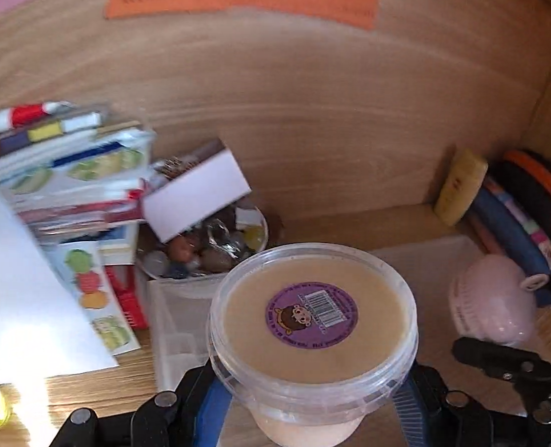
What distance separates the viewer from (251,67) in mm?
221

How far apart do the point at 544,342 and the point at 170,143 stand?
44.2 cm

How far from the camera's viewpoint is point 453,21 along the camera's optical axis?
22.1 cm

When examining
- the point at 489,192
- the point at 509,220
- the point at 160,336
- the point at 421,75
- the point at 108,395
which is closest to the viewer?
the point at 160,336

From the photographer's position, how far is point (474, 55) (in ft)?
0.828

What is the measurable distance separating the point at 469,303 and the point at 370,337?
111mm

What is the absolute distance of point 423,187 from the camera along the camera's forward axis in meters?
0.376

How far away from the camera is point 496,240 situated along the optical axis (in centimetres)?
32.2

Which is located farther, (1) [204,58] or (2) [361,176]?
(2) [361,176]

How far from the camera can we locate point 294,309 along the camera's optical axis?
0.095m

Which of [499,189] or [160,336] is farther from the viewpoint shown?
[499,189]

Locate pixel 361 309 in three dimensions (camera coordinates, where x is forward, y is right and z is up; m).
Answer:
(0.093, 0.027, -0.027)

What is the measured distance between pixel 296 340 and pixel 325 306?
0.016 metres

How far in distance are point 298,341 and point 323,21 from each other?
236 mm

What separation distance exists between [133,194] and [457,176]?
35.9 cm

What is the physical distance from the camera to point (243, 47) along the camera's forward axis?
0.208 m

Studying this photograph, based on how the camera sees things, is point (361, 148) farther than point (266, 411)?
Yes

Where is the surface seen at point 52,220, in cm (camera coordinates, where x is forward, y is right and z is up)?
(12.2, -11.0, 0.6)

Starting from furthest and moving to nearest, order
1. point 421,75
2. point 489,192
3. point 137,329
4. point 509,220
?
point 489,192 → point 509,220 → point 421,75 → point 137,329

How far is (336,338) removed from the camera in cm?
8.5

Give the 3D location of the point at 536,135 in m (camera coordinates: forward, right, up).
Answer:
(0.326, 0.384, 0.152)

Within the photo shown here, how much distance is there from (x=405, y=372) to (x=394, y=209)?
1.089 ft

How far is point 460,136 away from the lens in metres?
0.333
